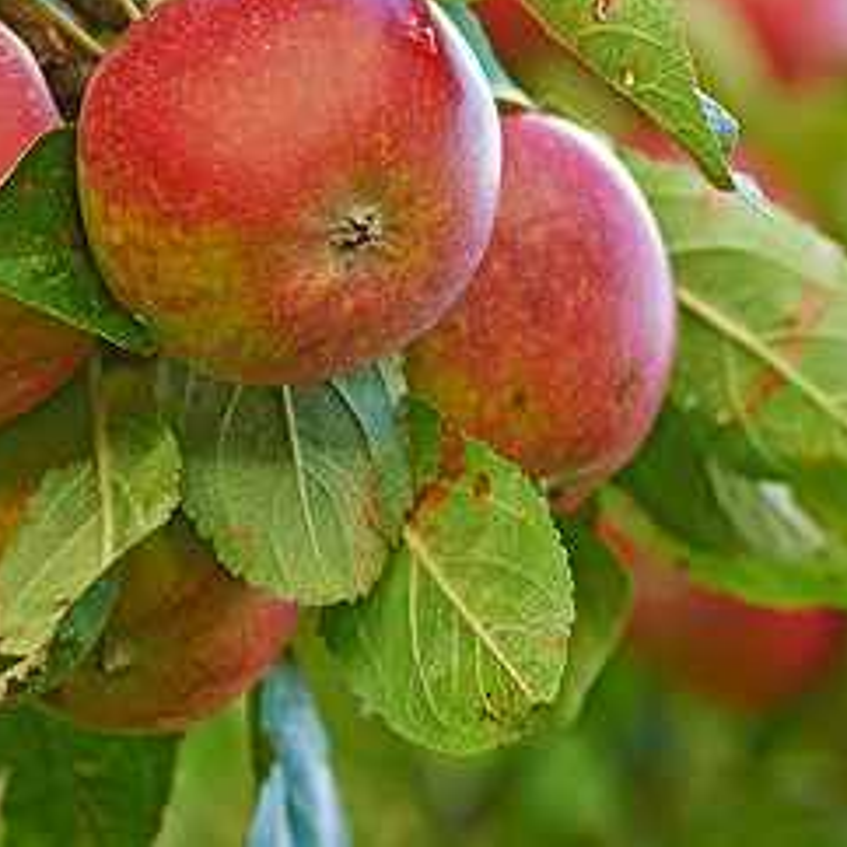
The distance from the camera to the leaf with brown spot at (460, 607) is 19.1 inches.
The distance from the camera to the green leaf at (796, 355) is 22.8 inches.
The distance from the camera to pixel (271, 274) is 18.2 inches.
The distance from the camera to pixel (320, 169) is 18.1 inches.
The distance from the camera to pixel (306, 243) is 18.2 inches.
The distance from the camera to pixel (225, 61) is 18.1 inches.
